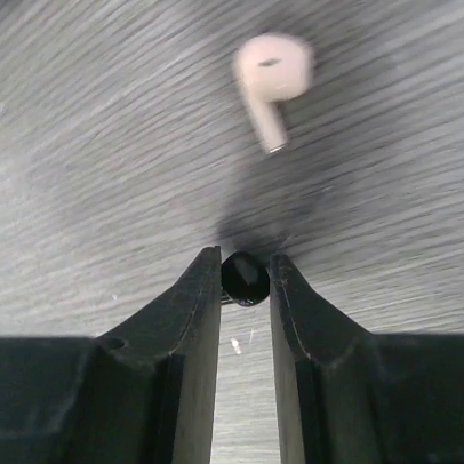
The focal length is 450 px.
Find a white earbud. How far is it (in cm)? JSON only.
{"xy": [272, 65], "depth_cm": 10.2}
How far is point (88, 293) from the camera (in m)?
0.189
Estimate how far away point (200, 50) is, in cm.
11.7
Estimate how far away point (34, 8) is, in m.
0.124
